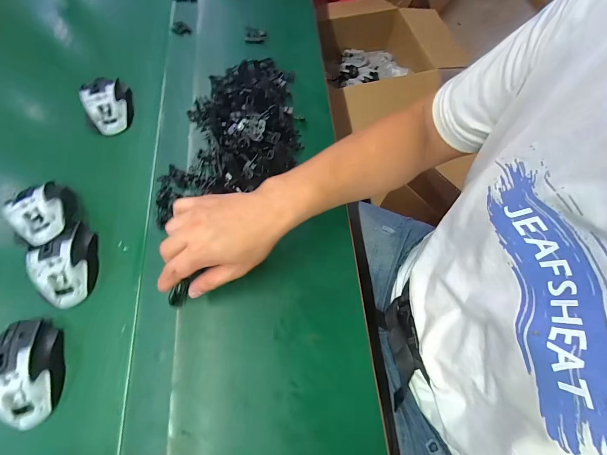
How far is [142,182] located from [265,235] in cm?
115.3

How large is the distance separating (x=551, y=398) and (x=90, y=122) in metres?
0.647

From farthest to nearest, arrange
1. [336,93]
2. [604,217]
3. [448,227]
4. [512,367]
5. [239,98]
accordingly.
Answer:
[336,93] → [239,98] → [448,227] → [512,367] → [604,217]

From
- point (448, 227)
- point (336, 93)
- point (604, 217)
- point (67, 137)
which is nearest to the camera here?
point (604, 217)

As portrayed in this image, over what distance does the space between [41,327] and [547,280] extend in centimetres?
53.4

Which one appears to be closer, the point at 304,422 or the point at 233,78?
the point at 304,422

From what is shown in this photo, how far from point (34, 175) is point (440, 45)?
6.173 ft

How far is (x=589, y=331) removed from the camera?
18.7 centimetres

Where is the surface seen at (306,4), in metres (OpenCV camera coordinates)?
(0.007, -0.538, 0.693)

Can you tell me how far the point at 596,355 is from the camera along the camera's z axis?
0.177 meters

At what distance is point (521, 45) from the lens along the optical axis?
0.258 metres

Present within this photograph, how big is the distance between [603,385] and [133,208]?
4.713 ft

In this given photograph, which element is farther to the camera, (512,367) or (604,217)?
(512,367)

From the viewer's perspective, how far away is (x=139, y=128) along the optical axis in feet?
3.703

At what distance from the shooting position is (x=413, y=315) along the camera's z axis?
39.7cm

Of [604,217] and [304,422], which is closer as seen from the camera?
[604,217]

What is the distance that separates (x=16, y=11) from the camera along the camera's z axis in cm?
76.7

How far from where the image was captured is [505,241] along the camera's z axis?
0.831 feet

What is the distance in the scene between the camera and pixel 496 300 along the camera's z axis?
0.870 ft

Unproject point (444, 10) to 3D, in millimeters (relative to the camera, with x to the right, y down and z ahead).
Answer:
(777, -1192, 1580)

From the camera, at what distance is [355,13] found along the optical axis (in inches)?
43.56

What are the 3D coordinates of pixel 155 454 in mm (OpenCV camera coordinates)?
(-165, 254, 322)

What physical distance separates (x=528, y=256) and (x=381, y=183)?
184 mm
